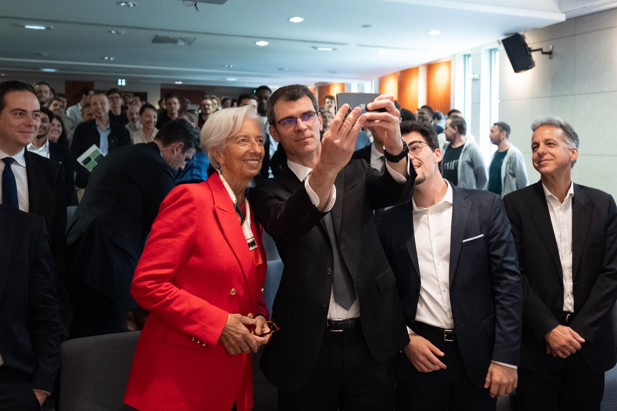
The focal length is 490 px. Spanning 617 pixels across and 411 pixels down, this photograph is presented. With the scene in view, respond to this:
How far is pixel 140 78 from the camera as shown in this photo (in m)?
17.1

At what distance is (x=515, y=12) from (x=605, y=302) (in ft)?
19.8

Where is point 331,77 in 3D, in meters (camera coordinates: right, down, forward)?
(0.72, -3.96, 15.20)

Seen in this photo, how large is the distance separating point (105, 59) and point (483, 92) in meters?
9.27

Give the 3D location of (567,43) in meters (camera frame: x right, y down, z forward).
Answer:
(3.88, -2.42, 7.34)

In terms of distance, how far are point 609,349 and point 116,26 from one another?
8.51 meters

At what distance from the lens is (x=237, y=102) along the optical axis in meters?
6.59

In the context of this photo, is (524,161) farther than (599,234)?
Yes

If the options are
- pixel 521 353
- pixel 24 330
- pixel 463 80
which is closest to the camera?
pixel 24 330

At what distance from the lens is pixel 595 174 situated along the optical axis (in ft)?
23.1

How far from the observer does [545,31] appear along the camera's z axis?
7699 mm

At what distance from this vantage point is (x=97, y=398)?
1.84 metres

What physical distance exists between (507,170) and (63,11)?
675 cm

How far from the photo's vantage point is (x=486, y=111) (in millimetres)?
10180

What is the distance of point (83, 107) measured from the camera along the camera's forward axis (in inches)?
297

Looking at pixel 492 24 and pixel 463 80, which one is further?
pixel 463 80

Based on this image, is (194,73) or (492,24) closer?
(492,24)

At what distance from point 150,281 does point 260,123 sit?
2.15 feet

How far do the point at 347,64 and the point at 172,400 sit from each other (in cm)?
1164

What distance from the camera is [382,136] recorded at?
5.16 feet

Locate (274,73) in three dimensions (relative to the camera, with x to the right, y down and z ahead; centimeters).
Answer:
(-101, -395, 1470)

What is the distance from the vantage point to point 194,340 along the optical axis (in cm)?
153

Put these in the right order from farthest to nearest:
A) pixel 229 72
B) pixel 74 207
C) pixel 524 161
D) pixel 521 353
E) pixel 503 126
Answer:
pixel 229 72 > pixel 524 161 > pixel 503 126 > pixel 74 207 > pixel 521 353
